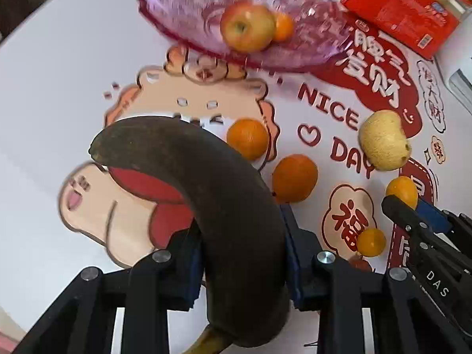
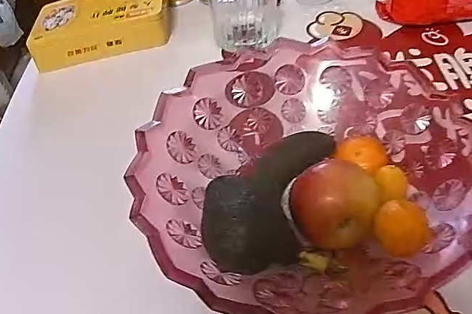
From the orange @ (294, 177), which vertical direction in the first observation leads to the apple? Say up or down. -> up
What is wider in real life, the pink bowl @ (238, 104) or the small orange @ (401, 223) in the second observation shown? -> pink bowl
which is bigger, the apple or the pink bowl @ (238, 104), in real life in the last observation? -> pink bowl
